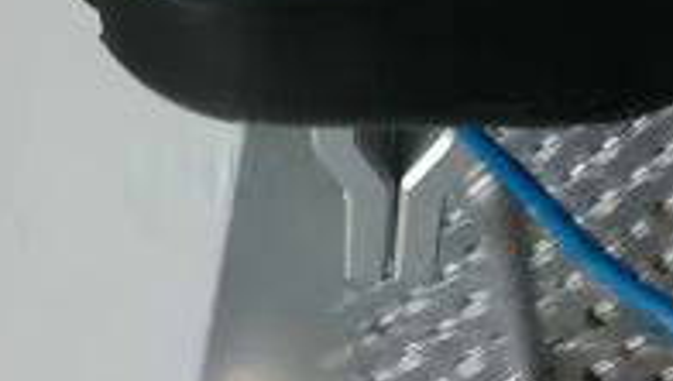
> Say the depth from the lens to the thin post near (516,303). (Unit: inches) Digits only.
13.7
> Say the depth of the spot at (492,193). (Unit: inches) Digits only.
14.4
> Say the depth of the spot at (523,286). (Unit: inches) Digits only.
13.8
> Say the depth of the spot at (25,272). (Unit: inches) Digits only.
15.6
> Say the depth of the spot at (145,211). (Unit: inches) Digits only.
15.6
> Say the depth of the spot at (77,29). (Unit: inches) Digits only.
17.2
